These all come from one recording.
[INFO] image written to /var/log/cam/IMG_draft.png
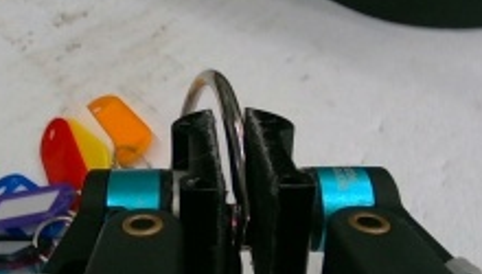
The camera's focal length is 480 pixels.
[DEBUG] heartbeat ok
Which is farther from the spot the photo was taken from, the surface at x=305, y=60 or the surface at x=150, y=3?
The surface at x=150, y=3.
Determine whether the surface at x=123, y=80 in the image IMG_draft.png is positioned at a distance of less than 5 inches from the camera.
No.
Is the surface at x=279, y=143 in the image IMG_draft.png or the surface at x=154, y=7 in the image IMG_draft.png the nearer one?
The surface at x=279, y=143 in the image IMG_draft.png.
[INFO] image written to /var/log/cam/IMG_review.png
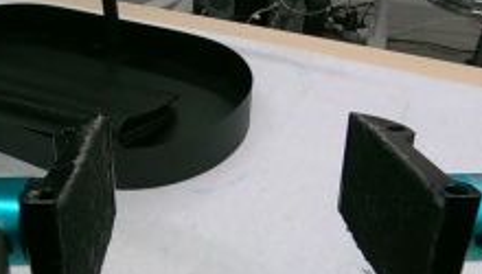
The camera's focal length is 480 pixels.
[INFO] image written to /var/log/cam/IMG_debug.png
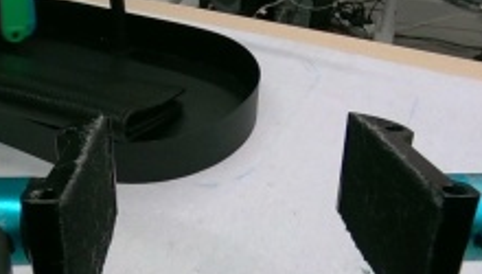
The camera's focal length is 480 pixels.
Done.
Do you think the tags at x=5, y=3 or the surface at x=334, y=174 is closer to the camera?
The surface at x=334, y=174.
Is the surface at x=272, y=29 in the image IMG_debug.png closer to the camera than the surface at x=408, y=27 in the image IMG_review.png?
Yes.
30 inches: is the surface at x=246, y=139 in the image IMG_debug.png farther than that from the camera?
No.
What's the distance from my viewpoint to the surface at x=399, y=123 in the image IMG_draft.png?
7.8 inches.
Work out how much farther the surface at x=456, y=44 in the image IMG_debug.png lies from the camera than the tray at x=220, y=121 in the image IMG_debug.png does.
63.9 inches.
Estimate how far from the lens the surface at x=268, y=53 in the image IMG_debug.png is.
16.0 inches.
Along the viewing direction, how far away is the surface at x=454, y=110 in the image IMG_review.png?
13.7 inches.
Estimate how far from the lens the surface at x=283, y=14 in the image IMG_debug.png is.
69.1 inches.
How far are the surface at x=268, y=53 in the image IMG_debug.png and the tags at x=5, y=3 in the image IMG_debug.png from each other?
8.7 inches.
